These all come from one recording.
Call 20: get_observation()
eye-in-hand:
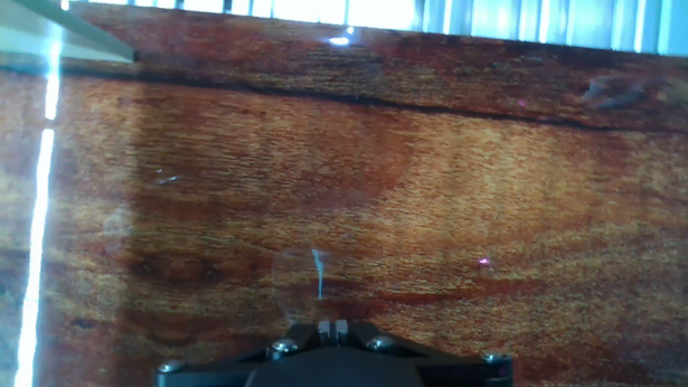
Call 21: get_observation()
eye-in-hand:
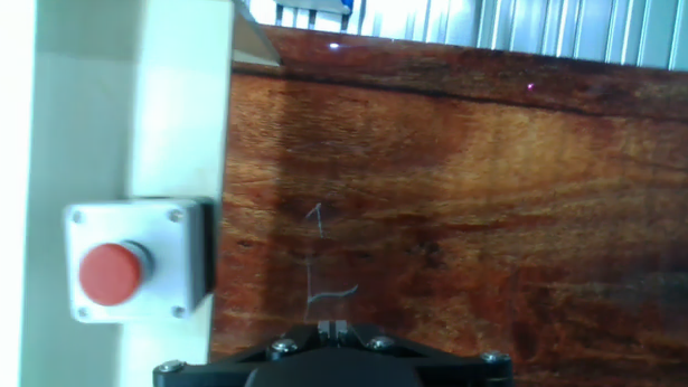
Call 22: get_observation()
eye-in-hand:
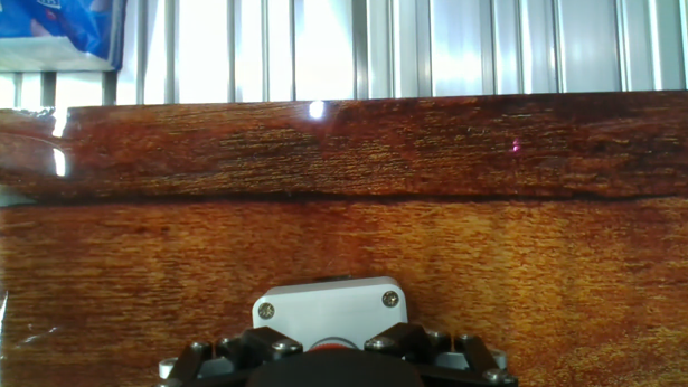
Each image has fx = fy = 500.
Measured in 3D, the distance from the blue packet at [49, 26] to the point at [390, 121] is 20 cm.
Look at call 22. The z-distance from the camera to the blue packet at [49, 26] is 28 cm.
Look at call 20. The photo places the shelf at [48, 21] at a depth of 30 cm.
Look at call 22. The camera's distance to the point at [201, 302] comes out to 31 cm.
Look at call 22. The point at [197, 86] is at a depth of 32 cm.
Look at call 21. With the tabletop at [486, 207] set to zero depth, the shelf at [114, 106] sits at -27 cm.
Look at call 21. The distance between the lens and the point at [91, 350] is 37 cm.
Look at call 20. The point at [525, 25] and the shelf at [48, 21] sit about 35 cm from each other.
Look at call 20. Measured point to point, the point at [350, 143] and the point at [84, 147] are 22 cm apart.
